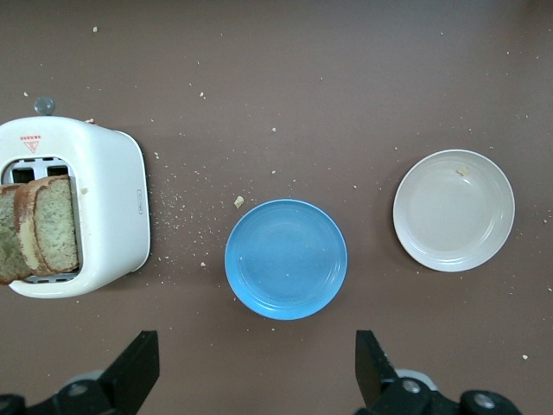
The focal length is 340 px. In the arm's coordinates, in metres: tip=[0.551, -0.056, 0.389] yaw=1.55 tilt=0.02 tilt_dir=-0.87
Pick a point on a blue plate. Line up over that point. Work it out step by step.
Blue plate: pixel (285, 254)
Spot straight below the gripper: (276, 225)
Gap right in the image ≈ 0.014 m
Gap up in the image ≈ -0.049 m
Image right, in the arm's axes = (cos(yaw), sin(yaw)) = (cos(1.55), sin(1.55)) = (0.021, 1.000)
Image up, in the arm's axes = (-sin(yaw), cos(yaw)) = (-1.000, 0.021)
Move = gap right * image right + gap up * image up = 0.014 * (0.021, 1.000) + (-0.049) * (-1.000, 0.021) = (0.049, 0.013) m
Target = tip + move = (0.551, -0.056) + (0.049, 0.013) = (0.600, -0.043) m
Length of the move = sqrt(0.049^2 + 0.013^2) = 0.051 m
Lined up to begin with (within 0.02 m)? 0.051 >= 0.02, so no
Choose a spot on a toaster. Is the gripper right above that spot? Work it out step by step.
Toaster: pixel (102, 160)
Spot straight below the gripper: (276, 225)
Gap right in the image ≈ -0.213 m
Gap up in the image ≈ 0.105 m
Image right, in the arm's axes = (cos(yaw), sin(yaw)) = (cos(1.55), sin(1.55)) = (0.021, 1.000)
Image up, in the arm's axes = (-sin(yaw), cos(yaw)) = (-1.000, 0.021)
Move = gap right * image right + gap up * image up = -0.213 * (0.021, 1.000) + 0.105 * (-1.000, 0.021) = (-0.109, -0.211) m
Target = tip + move = (0.551, -0.056) + (-0.109, -0.211) = (0.442, -0.267) m
Length of the move = sqrt((-0.109)^2 + (-0.211)^2) = 0.237 m
Lined up (within 0.02 m)? 0.237 >= 0.02, so no
